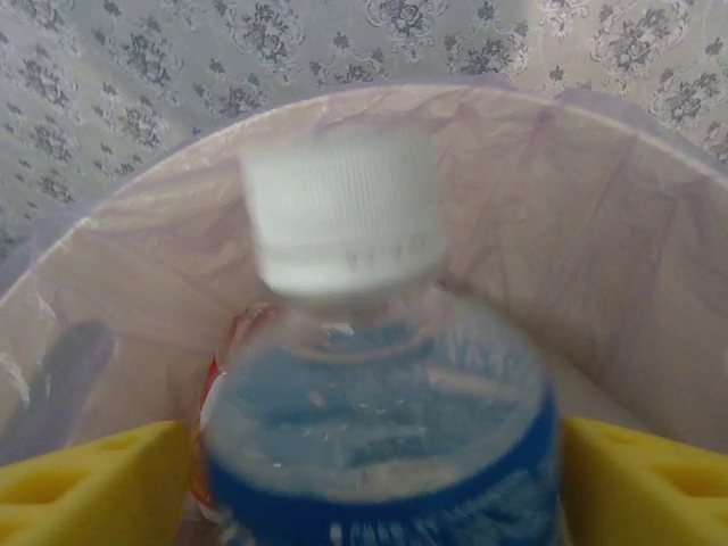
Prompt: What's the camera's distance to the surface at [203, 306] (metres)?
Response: About 0.231 m from the camera.

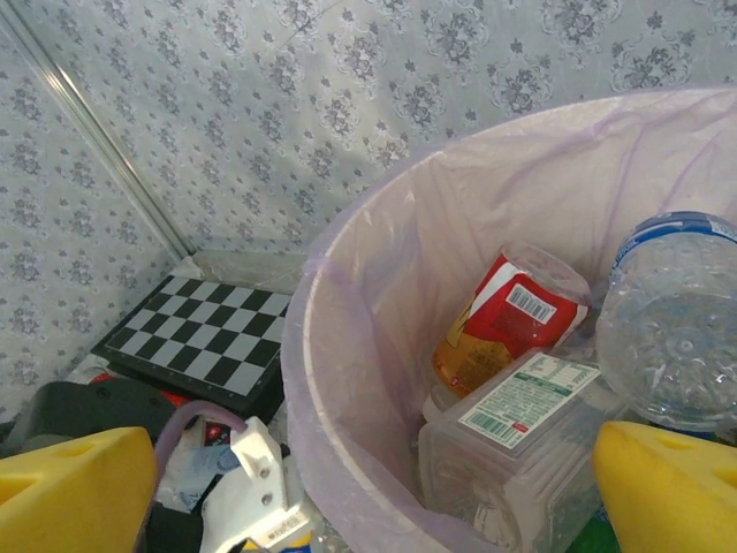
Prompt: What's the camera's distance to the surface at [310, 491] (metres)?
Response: About 0.151 m from the camera.

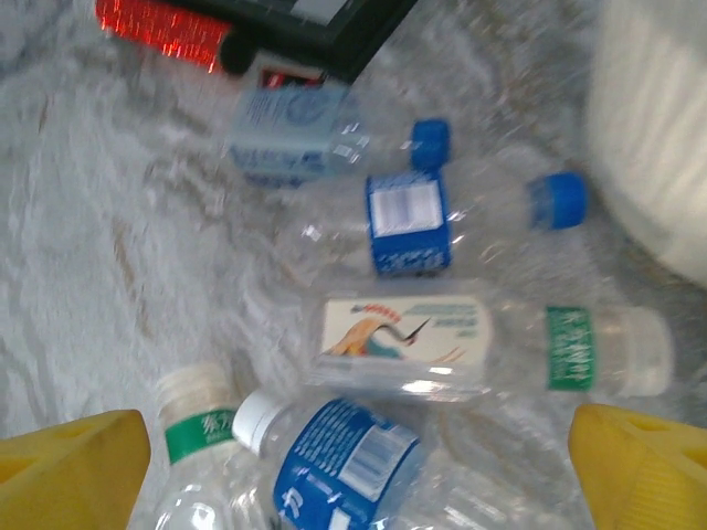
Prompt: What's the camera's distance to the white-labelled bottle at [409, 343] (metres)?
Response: About 0.194 m from the camera.

